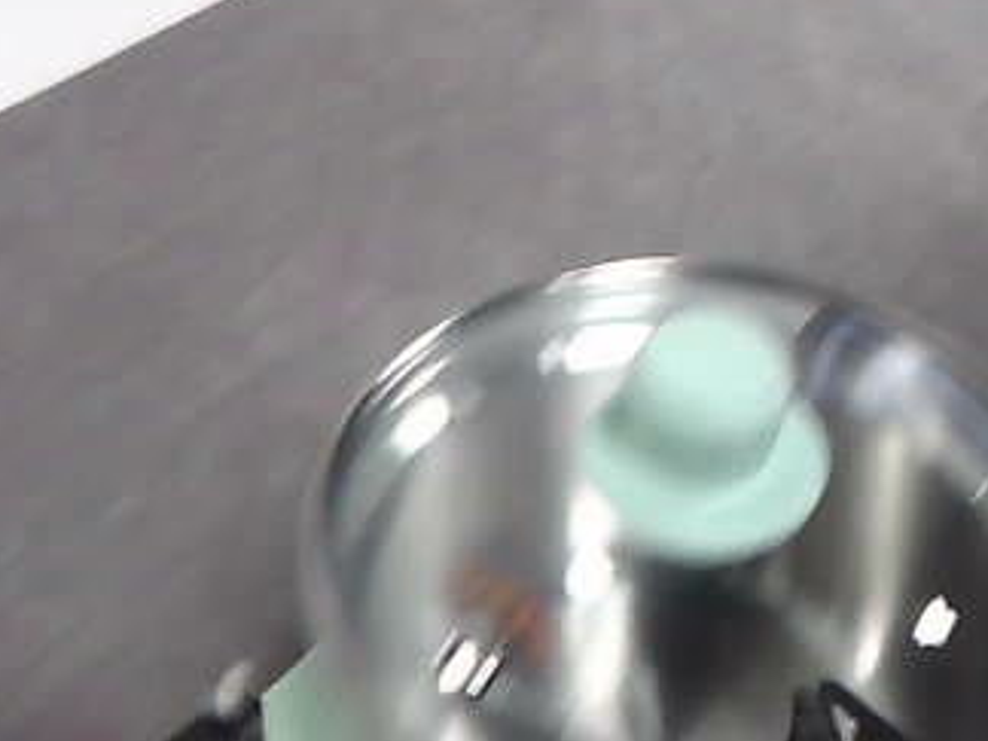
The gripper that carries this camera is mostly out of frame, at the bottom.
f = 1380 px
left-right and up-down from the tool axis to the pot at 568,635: 0.7 cm right / 9.6 cm down
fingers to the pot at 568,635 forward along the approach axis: 18.2 cm
